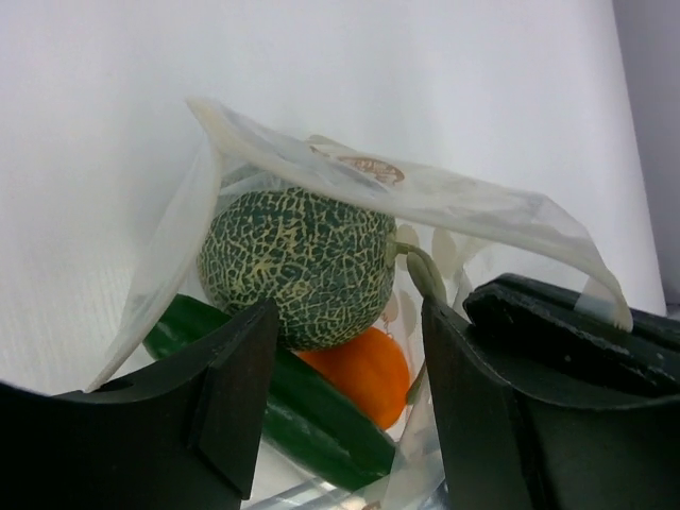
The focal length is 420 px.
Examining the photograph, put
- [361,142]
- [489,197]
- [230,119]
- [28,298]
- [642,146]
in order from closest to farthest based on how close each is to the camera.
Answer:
[28,298]
[230,119]
[361,142]
[489,197]
[642,146]

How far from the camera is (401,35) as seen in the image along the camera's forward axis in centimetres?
35.1

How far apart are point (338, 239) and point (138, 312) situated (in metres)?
0.149

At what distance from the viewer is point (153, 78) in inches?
10.78

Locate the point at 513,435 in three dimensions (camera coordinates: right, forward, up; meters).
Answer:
(0.027, 0.065, -0.028)

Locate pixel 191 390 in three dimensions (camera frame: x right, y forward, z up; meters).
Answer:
(-0.027, 0.073, -0.024)

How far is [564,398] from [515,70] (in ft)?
1.371

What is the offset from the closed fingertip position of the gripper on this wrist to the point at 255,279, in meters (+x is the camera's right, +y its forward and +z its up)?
(-0.042, 0.039, 0.008)

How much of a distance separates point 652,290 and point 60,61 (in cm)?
60.1

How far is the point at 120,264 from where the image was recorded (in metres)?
0.263

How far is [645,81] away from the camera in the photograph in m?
0.473

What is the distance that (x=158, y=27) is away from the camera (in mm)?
276

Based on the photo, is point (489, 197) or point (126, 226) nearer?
point (126, 226)

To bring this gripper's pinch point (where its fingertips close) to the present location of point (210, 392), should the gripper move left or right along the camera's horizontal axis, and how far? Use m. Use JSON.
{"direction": "left", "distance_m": 0.027}

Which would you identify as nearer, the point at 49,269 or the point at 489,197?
the point at 49,269

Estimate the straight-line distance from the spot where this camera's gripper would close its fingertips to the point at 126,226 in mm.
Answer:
186

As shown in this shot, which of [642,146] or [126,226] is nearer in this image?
[126,226]

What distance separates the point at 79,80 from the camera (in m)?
0.257

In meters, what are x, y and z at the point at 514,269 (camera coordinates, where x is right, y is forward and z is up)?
(0.160, 0.392, -0.013)

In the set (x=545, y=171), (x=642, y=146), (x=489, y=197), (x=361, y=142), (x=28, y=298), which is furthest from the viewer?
(x=642, y=146)

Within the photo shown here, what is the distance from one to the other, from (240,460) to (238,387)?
0.064 feet

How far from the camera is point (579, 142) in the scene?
1.429 feet

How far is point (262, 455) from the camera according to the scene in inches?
11.60

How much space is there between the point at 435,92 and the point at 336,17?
0.342 ft

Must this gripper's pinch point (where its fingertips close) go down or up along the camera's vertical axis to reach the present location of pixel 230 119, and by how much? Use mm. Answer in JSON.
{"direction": "up", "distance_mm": 113}

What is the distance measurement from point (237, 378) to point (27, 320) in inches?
8.48

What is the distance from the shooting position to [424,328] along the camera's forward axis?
0.476 feet
